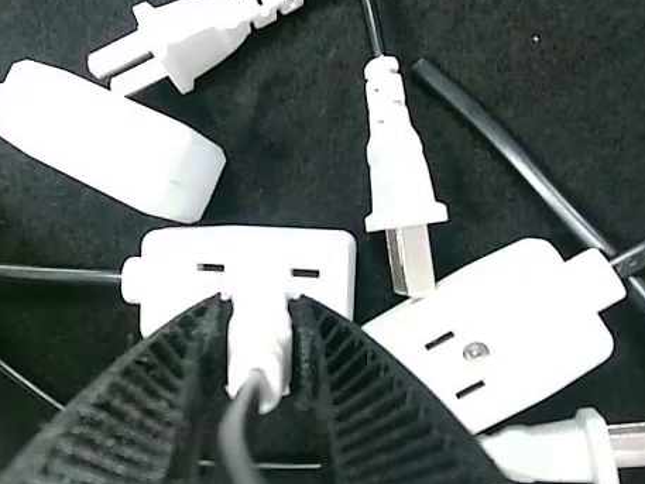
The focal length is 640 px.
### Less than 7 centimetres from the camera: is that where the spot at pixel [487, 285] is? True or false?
False

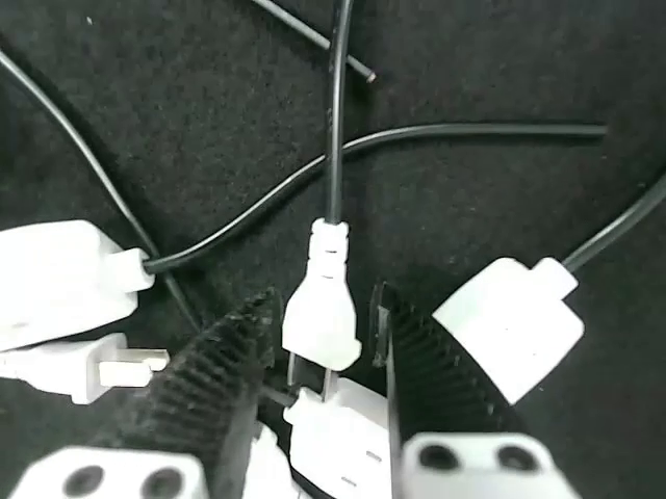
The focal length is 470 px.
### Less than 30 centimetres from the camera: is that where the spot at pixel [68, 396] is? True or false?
True

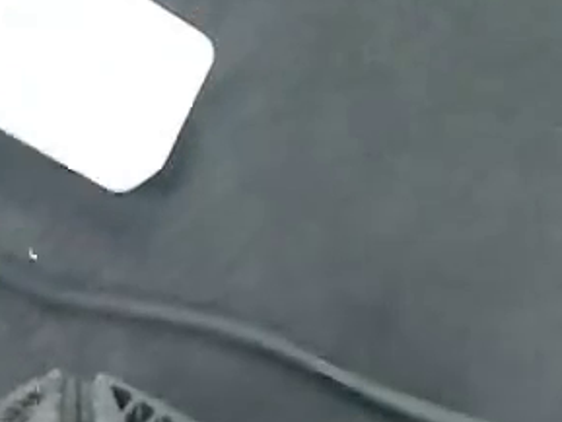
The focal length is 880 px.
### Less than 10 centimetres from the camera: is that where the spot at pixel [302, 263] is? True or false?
False

